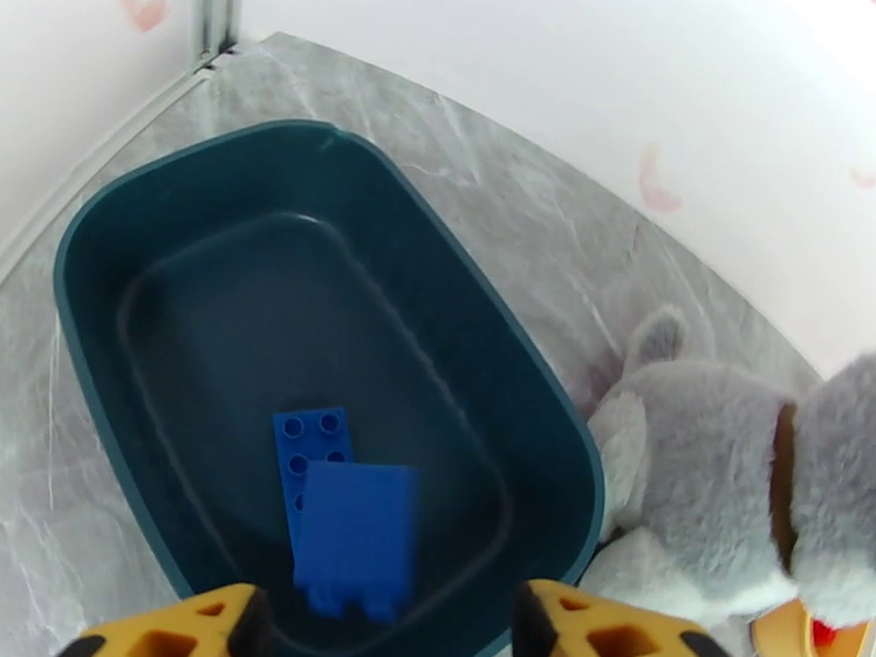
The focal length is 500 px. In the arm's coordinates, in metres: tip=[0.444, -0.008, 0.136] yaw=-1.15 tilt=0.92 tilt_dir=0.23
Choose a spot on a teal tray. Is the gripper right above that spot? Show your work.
Teal tray: pixel (262, 272)
Going straight down, the gripper lands at: (327, 584)
Error right in the image ≈ -0.042 m
Error up in the image ≈ 0.154 m
Image right, in the arm's axes = (cos(yaw), sin(yaw)) = (cos(-1.15), sin(-1.15)) = (0.408, -0.913)
Image up, in the arm's axes = (-sin(yaw), cos(yaw)) = (0.913, 0.408)
Move = error right × image right + error up × image up = -0.042 × (0.408, -0.913) + 0.154 × (0.913, 0.408) = (0.123, 0.101) m
Goal = tip + move = (0.444, -0.008) + (0.123, 0.101) = (0.567, 0.093) m
Length of the move = √(0.123² + 0.101²) = 0.159 m
Lined up (within 0.02 m)? 0.159 ≥ 0.02, so no
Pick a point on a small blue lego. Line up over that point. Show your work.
Small blue lego: pixel (312, 435)
Going straight down, the gripper lands at: (327, 584)
Error right in the image ≈ -0.011 m
Error up in the image ≈ 0.064 m
Image right, in the arm's axes = (cos(yaw), sin(yaw)) = (cos(-1.15), sin(-1.15)) = (0.408, -0.913)
Image up, in the arm's axes = (-sin(yaw), cos(yaw)) = (0.913, 0.408)
Move = error right × image right + error up × image up = -0.011 × (0.408, -0.913) + 0.064 × (0.913, 0.408) = (0.054, 0.036) m
Goal = tip + move = (0.444, -0.008) + (0.054, 0.036) = (0.498, 0.028) m
Length of the move = √(0.054² + 0.036²) = 0.065 m
Lined up to begin with (within 0.02 m)? 0.065 ≥ 0.02, so no
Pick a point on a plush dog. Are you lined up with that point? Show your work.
Plush dog: pixel (740, 484)
Going straight down, the gripper lands at: (327, 584)
Error right in the image ≈ 0.139 m
Error up in the image ≈ 0.026 m
Image right, in the arm's axes = (cos(yaw), sin(yaw)) = (cos(-1.15), sin(-1.15)) = (0.408, -0.913)
Image up, in the arm's axes = (-sin(yaw), cos(yaw)) = (0.913, 0.408)
Move = error right × image right + error up × image up = 0.139 × (0.408, -0.913) + 0.026 × (0.913, 0.408) = (0.080, -0.116) m
Goal = tip + move = (0.444, -0.008) + (0.080, -0.116) = (0.524, -0.124) m
Length of the move = √(0.080² + (-0.116)²) = 0.141 m
Lined up (within 0.02 m)? 0.141 ≥ 0.02, so no
